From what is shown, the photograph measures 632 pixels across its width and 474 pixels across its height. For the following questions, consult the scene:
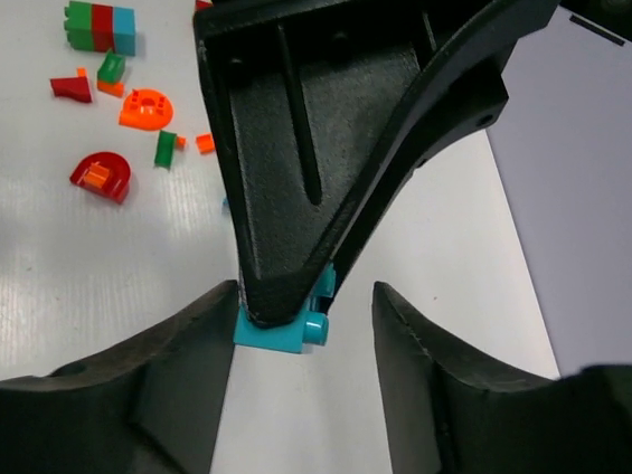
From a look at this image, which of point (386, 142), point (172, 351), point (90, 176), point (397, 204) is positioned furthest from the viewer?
point (397, 204)

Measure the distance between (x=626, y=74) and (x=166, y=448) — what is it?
0.514 metres

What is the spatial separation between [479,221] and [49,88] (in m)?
0.488

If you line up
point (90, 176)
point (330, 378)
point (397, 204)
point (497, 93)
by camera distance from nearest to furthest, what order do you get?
point (497, 93), point (90, 176), point (330, 378), point (397, 204)

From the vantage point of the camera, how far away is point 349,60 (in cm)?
12.6

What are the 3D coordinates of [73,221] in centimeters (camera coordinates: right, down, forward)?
(-21.5, -1.3, 38.8)

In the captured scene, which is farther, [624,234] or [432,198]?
[432,198]

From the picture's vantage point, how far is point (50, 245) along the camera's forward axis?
376 mm

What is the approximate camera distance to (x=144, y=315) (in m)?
0.384

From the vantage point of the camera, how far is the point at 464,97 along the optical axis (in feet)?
0.541

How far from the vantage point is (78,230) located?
38.7cm

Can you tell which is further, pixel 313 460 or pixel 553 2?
pixel 313 460

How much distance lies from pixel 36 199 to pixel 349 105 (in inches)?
14.29

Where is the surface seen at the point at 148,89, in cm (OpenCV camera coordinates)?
(-16.9, -14.8, 44.0)

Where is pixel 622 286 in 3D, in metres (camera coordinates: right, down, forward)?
(0.313, 0.051, 0.441)

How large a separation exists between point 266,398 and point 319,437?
2.40 inches

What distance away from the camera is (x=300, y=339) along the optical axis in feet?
0.402

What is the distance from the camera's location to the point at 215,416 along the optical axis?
119 millimetres

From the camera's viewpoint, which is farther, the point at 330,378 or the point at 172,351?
the point at 330,378

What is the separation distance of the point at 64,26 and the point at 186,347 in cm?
44.0

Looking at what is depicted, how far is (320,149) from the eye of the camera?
124mm

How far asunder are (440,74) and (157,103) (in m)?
0.387

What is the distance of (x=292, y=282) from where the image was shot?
0.393 feet
